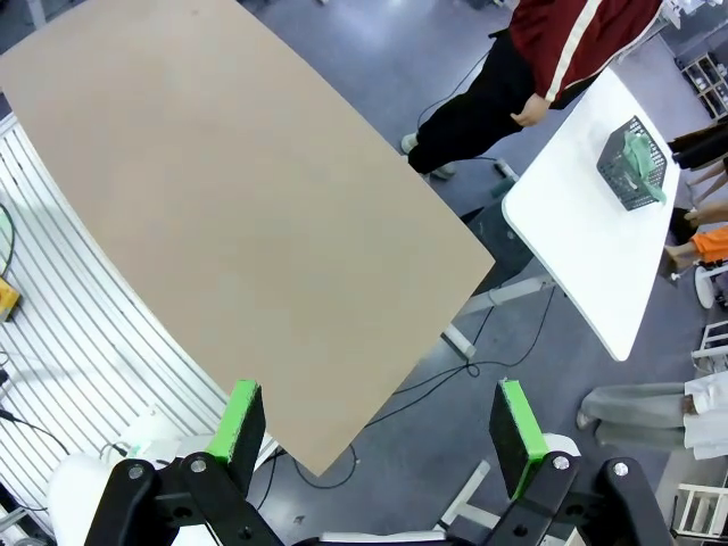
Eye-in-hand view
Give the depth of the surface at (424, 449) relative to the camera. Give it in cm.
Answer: Approximately 167.3 cm
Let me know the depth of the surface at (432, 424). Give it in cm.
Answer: Approximately 171.7 cm
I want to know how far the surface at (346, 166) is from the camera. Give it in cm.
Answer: Approximately 83.1 cm
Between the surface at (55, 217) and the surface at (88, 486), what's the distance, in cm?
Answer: Approximately 66.0 cm
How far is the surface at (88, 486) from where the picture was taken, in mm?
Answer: Approximately 316 mm
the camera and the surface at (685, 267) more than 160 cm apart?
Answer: Yes
